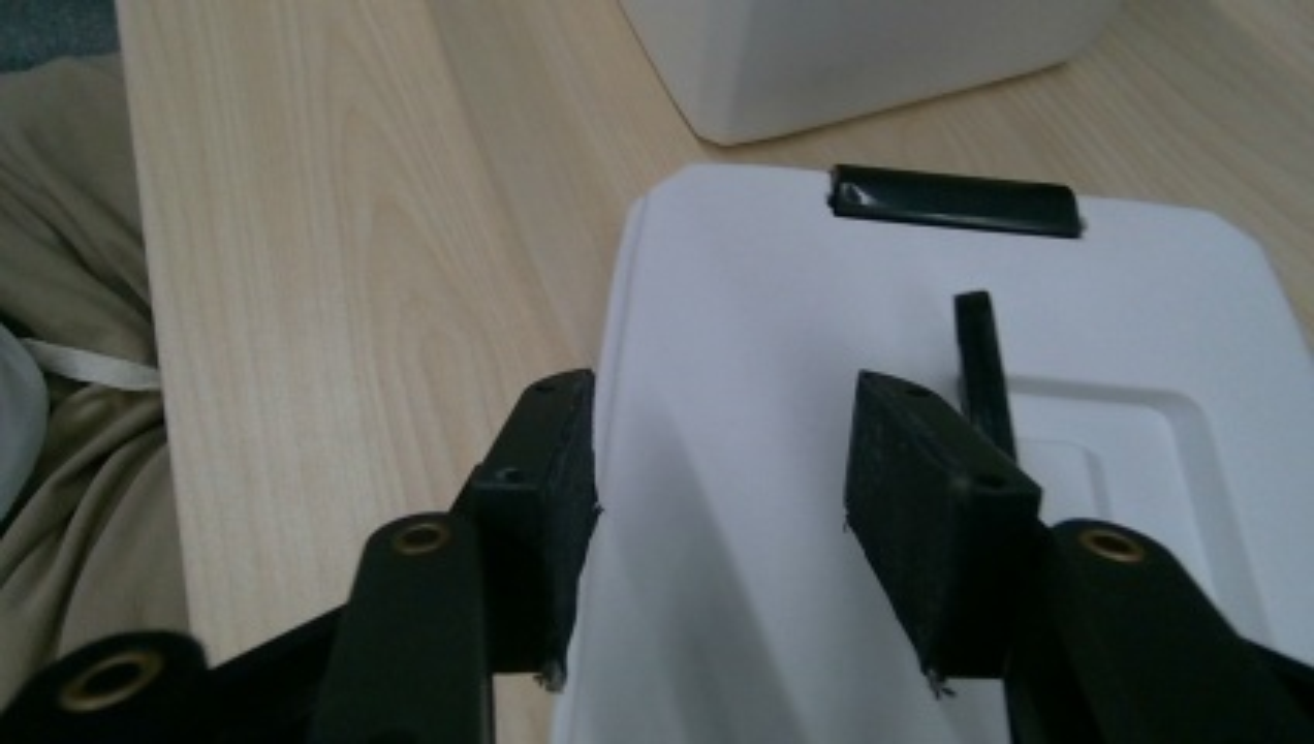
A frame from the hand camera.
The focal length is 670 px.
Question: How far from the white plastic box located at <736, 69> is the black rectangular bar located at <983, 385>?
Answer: Close to 0.116m.

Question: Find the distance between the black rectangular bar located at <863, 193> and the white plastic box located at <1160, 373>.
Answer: Best guess: 0.086m.

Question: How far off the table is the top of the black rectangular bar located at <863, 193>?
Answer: It reaches 0.032m.

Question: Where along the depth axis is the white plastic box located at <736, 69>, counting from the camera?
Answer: Approximately 0.192m.

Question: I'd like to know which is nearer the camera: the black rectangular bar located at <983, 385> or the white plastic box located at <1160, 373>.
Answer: The black rectangular bar is closer.

